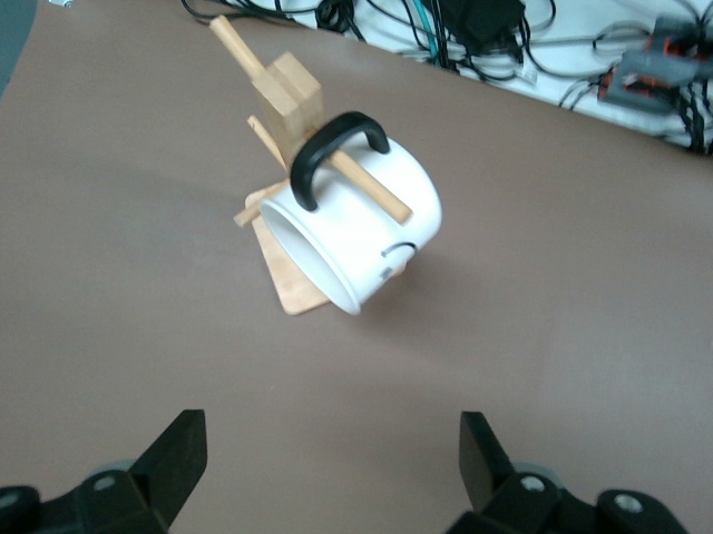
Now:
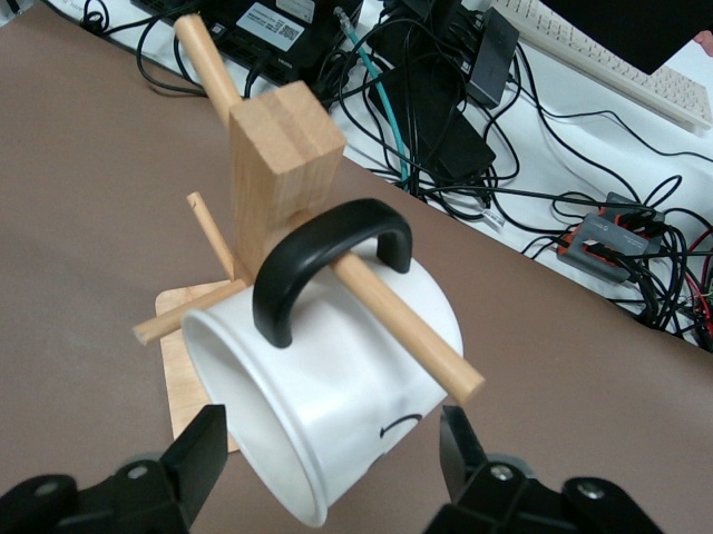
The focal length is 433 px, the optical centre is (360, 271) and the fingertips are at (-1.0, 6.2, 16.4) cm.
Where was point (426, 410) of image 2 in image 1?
[417, 241]
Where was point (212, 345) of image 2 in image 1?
[279, 220]
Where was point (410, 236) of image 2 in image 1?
[382, 130]
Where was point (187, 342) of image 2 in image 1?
[267, 223]
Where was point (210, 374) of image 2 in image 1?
[285, 241]
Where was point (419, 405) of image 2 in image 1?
[409, 237]
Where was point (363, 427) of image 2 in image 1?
[371, 252]
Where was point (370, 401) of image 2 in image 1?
[371, 236]
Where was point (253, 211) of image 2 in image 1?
[281, 135]
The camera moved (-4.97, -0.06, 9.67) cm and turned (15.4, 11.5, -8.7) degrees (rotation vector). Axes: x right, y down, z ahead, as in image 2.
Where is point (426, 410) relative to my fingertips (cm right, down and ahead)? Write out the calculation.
In image 1: (417, 241)
Lens distortion: small
With the camera's turn undone = (417, 241) rotated by (-15.4, -11.5, 8.7) degrees = (325, 361)
Parallax in x = 325 - 426 = -101 px
Pixels from centre = 325 - 360 = -35 px
Depth = (focal length * move right - pixels from centre * move ahead) / parallax = (433 * (-4.97) - (-35) * 9.67) / (-101) = (-2152.01 - (-338.45)) / (-101) = -1813.56 / (-101) = 18.0 cm
Right of the camera = (x - centre x) * depth / focal length = (426 - 360) * 18.0 / 433 = 2.7 cm
Down from the camera = (y - centre y) * depth / focal length = (410 - 271) * 18.0 / 433 = 5.8 cm
From the fingertips = (right, down, depth) - fingertips = (2.7, 5.8, 18.0) - (-1.0, 6.2, 16.4) = (3.7, -0.4, 1.6) cm
Would the fingertips close on that exact spot? no
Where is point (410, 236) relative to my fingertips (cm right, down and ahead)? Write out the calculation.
In image 1: (382, 130)
Lens distortion: small
With the camera's turn undone = (382, 130) rotated by (-15.4, -11.5, 8.7) degrees = (307, 249)
Parallax in x = 307 - 410 = -103 px
Pixels from centre = 307 - 360 = -53 px
Depth = (focal length * move right - pixels from centre * move ahead) / parallax = (433 * (-4.97) - (-53) * 9.67) / (-103) = (-2152.01 - (-512.51)) / (-103) = -1639.5 / (-103) = 15.9 cm
Right of the camera = (x - centre x) * depth / focal length = (410 - 360) * 15.9 / 433 = 1.8 cm
Down from the camera = (y - centre y) * depth / focal length = (236 - 271) * 15.9 / 433 = -1.3 cm
From the fingertips = (right, down, depth) - fingertips = (1.8, -1.3, 15.9) - (-1.0, 6.2, 16.4) = (2.8, -7.5, -0.5) cm
Would the fingertips close on that exact spot? no
